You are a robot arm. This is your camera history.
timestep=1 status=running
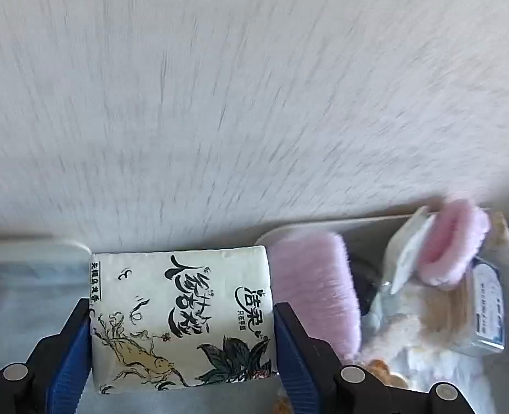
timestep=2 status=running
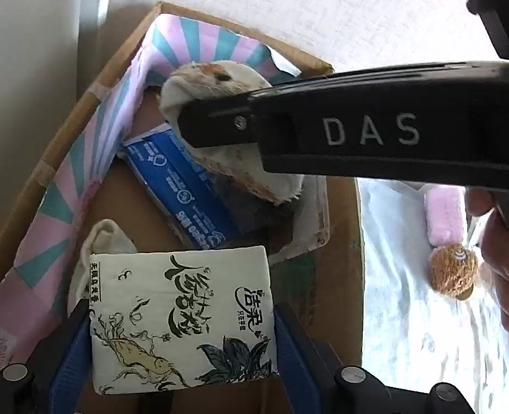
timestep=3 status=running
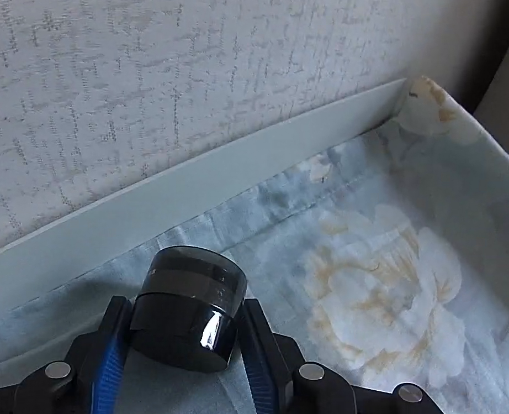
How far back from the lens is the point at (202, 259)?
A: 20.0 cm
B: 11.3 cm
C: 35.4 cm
B

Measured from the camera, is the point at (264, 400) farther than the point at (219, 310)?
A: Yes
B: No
B

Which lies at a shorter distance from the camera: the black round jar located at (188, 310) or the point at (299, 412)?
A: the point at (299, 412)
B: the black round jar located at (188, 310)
A

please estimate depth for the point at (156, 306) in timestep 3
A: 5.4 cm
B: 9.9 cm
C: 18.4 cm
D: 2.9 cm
B

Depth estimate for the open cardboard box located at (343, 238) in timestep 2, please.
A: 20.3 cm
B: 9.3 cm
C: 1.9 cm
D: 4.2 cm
A

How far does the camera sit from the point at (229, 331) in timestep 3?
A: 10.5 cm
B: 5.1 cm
A

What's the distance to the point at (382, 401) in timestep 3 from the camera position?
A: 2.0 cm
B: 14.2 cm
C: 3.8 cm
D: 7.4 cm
D

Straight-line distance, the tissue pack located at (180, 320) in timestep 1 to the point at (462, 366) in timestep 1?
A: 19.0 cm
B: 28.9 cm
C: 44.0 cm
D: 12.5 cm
B

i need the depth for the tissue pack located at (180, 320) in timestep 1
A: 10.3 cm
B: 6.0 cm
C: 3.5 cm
A

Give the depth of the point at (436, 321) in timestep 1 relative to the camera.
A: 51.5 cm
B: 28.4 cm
B

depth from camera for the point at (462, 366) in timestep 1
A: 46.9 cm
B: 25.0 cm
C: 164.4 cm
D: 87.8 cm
B

